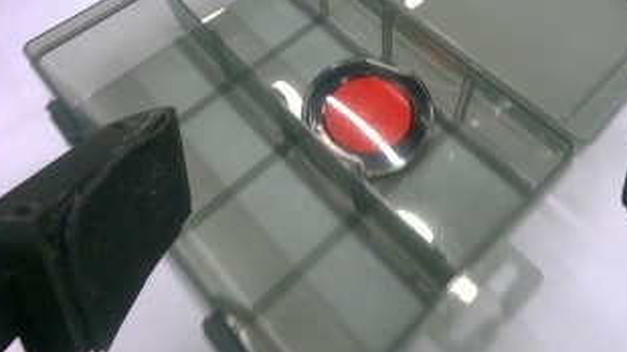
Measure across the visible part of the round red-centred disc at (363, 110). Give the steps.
Real span ≈ 3.9 cm
Opposite edges: (339, 86), (395, 142)
Span in pixels = √((395 − 339)² + (142 − 86)²) = 79 px
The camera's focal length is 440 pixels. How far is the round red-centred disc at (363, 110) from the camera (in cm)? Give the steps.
Depth = focal length × real span / span in pixels = 440 × 3.9 / 79 = 21.7 cm
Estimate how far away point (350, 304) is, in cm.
17.3
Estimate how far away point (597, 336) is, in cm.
16.8
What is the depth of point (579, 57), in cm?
22.8
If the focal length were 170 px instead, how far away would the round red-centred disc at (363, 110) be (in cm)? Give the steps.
Depth = focal length × real span / span in pixels = 170 × 3.9 / 79 = 8.4 cm
